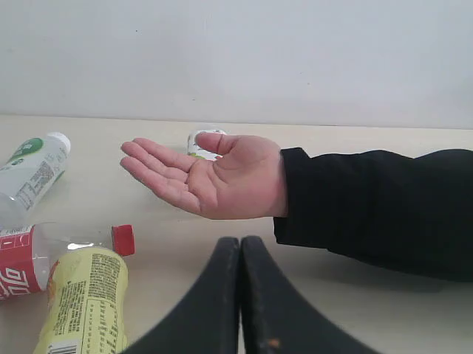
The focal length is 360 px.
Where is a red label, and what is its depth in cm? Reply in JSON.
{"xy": [18, 282], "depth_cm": 29.6}
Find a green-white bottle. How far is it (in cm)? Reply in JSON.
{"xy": [37, 164], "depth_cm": 43.8}
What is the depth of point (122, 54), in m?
0.652
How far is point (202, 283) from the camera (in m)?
0.087
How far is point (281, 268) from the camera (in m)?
0.380
